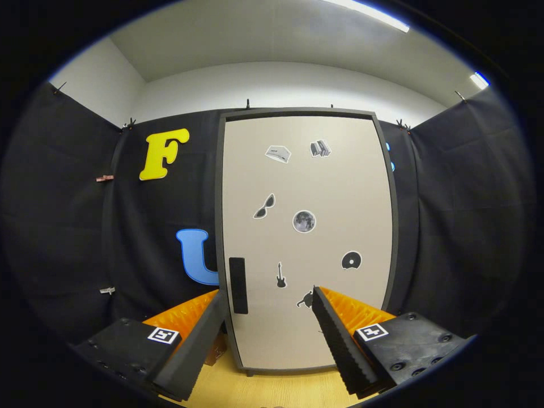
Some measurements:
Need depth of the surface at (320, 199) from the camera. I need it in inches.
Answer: Roughly 13.7 in
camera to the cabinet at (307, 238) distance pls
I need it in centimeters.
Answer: Roughly 34.0 cm
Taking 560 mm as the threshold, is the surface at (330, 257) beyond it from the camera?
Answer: Nope
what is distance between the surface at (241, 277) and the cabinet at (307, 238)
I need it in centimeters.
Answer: Roughly 15.8 cm
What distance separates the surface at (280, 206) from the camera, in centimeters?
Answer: Roughly 35.3 cm
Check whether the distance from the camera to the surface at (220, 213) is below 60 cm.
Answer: Yep
